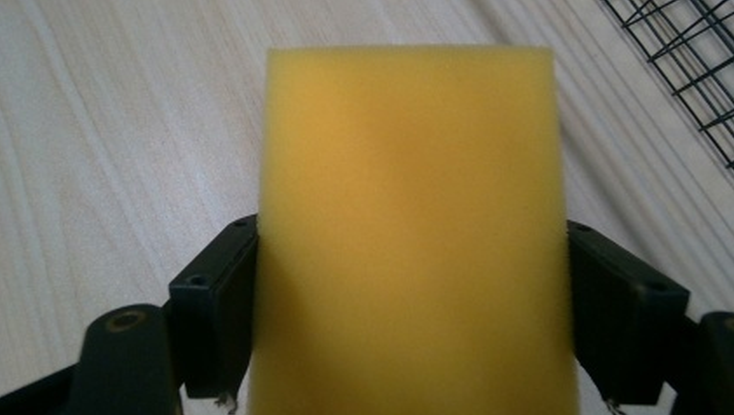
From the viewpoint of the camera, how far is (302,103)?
8.3 cm

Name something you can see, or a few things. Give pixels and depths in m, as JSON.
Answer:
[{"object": "basket", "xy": [687, 58], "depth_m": 0.122}, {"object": "sponge", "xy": [414, 234], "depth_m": 0.079}]

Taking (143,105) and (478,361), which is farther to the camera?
(143,105)

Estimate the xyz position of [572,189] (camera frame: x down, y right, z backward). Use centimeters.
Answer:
(-0.6, 6.3, -11.6)

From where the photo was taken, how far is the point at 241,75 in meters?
0.125

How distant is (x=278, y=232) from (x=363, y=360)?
32mm

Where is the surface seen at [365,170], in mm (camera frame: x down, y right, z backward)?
(-8, 0, -80)

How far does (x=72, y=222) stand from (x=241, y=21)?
3.35 inches

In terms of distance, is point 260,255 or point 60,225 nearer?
point 260,255

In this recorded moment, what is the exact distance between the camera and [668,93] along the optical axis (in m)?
0.121

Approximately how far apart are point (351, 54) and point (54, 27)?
0.119 meters

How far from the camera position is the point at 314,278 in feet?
0.259

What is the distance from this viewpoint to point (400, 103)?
0.267 ft

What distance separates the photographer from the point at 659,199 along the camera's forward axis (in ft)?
0.377

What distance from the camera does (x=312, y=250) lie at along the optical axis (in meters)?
0.079

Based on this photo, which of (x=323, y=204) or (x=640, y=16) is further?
(x=640, y=16)

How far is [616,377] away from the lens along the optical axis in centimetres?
6.8

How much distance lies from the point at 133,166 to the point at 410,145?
0.093m
